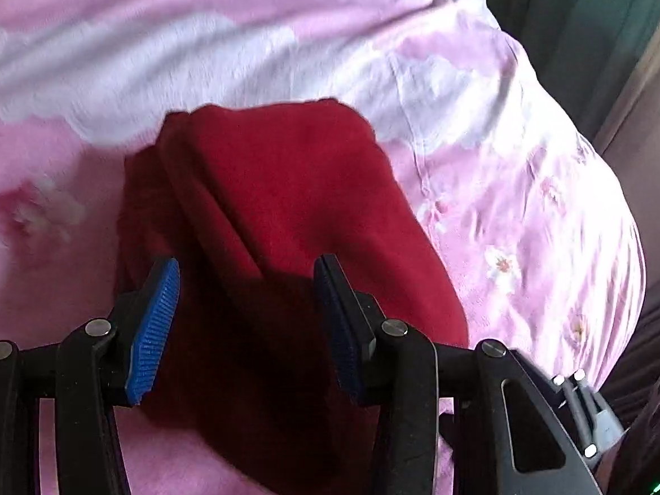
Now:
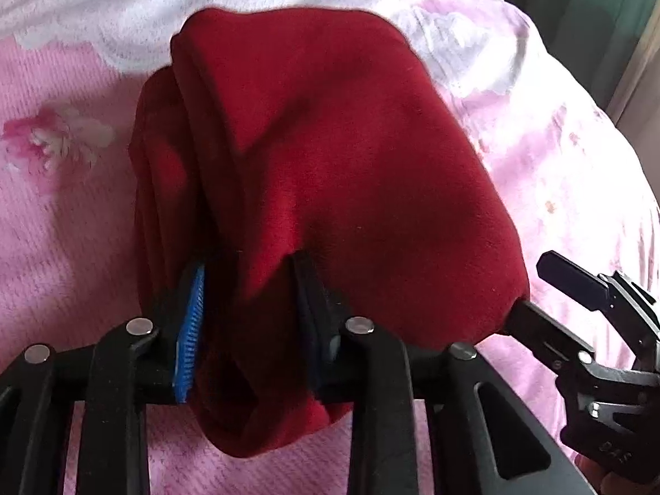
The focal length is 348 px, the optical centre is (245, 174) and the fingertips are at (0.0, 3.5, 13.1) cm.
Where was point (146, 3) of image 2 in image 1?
[115, 71]
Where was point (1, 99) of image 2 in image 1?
out of view
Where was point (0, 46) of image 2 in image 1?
out of view
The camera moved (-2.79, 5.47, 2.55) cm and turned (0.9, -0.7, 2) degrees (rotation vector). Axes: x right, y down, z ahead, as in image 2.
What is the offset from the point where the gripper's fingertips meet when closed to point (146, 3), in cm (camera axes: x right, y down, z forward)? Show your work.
In image 1: (115, 71)
Lens distortion: too large to triangulate
Depth ≈ 22.7 cm
Right of the camera ≈ -7.3 cm
Down from the camera ≈ -12.6 cm
From the fingertips = (right, down, depth) − fingertips = (-7.3, -12.6, 22.7) − (0.0, 3.5, 13.1) = (-7.3, -16.1, 9.6) cm
If I closed now, would that point be between the fingertips? no
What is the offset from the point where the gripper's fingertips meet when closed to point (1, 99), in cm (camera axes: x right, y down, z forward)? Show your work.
In image 1: out of view, so can't triangulate
Depth ≈ 17.3 cm
Right of the camera ≈ -15.1 cm
Down from the camera ≈ -4.7 cm
From the fingertips = (right, down, depth) − fingertips = (-15.1, -4.7, 17.3) − (0.0, 3.5, 13.1) = (-15.1, -8.2, 4.2) cm
If I closed now, would that point be between the fingertips? no
